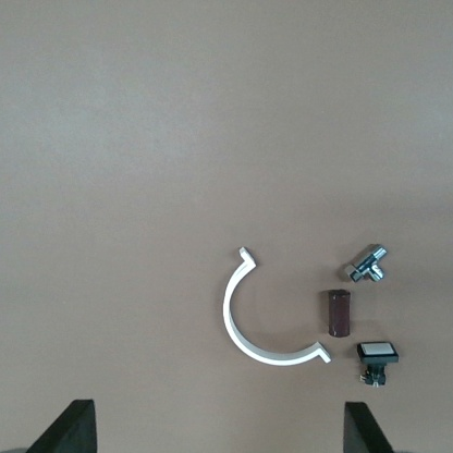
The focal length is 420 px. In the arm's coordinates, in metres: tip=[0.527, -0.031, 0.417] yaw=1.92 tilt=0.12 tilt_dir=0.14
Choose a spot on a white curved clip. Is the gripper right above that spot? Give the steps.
White curved clip: at (272, 358)
Going straight down, the gripper lands at: (245, 250)
Offset right in the picture ≈ 0.034 m
Offset up in the picture ≈ -0.154 m
Picture right, in the arm's axes = (cos(yaw), sin(yaw)) = (cos(1.92), sin(1.92)) = (-0.342, 0.940)
Picture up, in the arm's axes = (-sin(yaw), cos(yaw)) = (-0.940, -0.342)
Move = offset right × picture right + offset up × picture up = 0.034 × (-0.342, 0.940) + (-0.154) × (-0.940, -0.342) = (0.133, 0.085) m
Goal = tip + move = (0.527, -0.031) + (0.133, 0.085) = (0.660, 0.054) m
Distance to move = √(0.133² + 0.085²) = 0.158 m
Lined up (within 0.02 m)? 0.158 ≥ 0.02, so no
